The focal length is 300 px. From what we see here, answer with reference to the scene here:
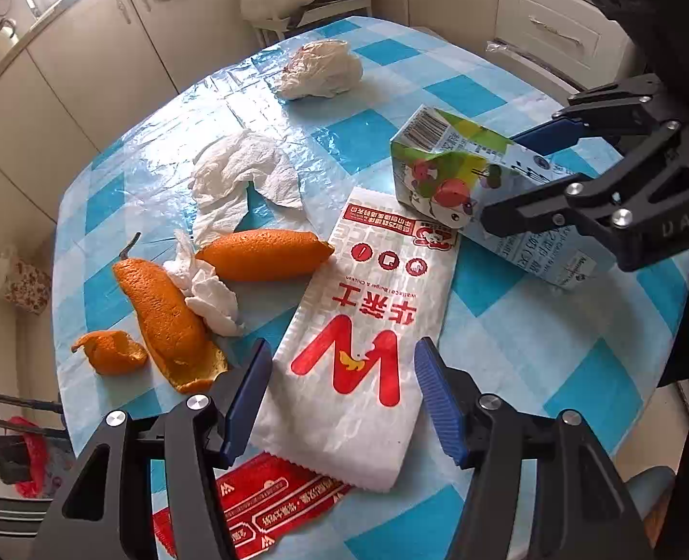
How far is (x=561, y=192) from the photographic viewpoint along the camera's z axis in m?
0.09

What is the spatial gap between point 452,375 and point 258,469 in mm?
97

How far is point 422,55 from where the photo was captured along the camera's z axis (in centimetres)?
24.0

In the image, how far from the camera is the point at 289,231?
0.14m

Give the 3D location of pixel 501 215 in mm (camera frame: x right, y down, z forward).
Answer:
(69, -28, 116)

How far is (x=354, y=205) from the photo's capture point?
166mm

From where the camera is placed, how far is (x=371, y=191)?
0.555 ft

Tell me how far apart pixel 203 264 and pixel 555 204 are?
16.1cm

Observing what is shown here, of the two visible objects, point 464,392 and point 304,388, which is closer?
point 464,392

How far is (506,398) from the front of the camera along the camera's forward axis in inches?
4.54

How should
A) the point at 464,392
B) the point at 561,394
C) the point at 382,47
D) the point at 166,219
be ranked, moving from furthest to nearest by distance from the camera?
the point at 382,47
the point at 166,219
the point at 561,394
the point at 464,392

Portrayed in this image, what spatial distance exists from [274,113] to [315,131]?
0.05m

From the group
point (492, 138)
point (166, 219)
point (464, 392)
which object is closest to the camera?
point (464, 392)

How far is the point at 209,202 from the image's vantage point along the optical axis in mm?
175

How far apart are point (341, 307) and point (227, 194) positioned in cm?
10.7

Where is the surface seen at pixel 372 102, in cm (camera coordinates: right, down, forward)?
(2.4, -14.4, 21.2)

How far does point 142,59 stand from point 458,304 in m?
1.10

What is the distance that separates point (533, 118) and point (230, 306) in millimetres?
266

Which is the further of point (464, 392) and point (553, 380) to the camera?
point (553, 380)

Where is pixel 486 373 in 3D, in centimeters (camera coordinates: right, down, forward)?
(6.6, 4.4, 12.2)

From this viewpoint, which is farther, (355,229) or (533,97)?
(533,97)

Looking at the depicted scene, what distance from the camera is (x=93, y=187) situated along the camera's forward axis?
22.6cm

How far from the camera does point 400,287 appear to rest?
0.468ft
